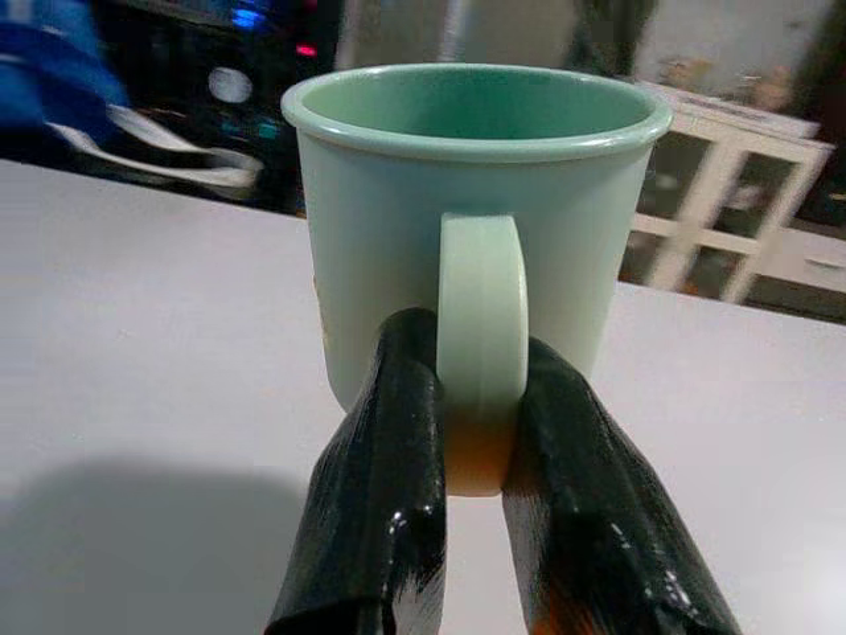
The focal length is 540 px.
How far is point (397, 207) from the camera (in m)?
0.101
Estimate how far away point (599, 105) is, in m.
0.150
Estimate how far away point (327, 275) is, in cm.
12.8
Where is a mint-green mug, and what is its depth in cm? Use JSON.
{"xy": [471, 188], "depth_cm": 9.4}
